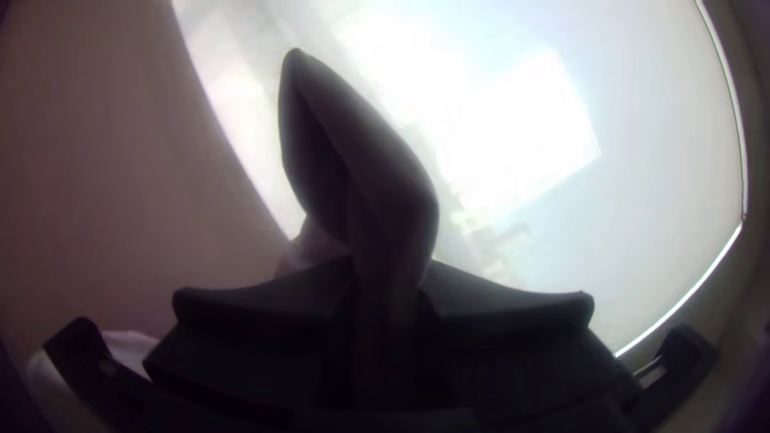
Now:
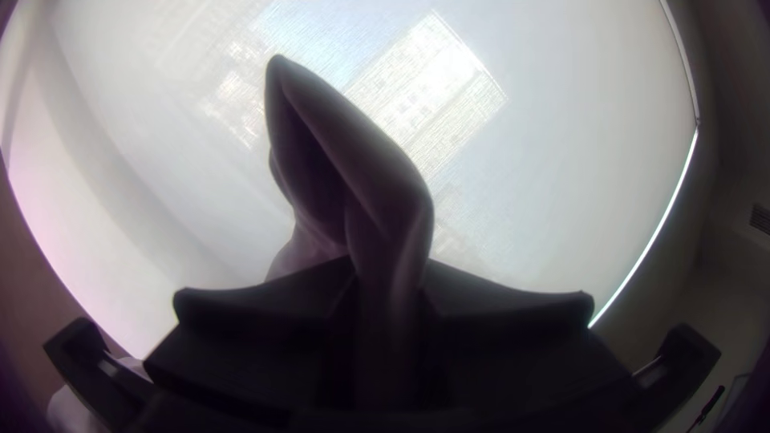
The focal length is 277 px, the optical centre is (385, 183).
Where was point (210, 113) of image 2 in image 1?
[426, 114]
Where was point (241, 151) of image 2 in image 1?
[441, 145]
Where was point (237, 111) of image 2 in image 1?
[445, 120]
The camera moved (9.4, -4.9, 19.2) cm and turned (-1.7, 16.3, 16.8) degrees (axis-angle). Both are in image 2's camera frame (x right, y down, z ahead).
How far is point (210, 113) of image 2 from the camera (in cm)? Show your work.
Match in image 1: (426, 114)
Lens distortion: too large to triangulate
Estimated depth ≈ 24.8 cm
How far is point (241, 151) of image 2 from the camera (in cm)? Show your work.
Match in image 1: (441, 145)
Lens distortion: too large to triangulate
Estimated depth ≈ 26.5 cm
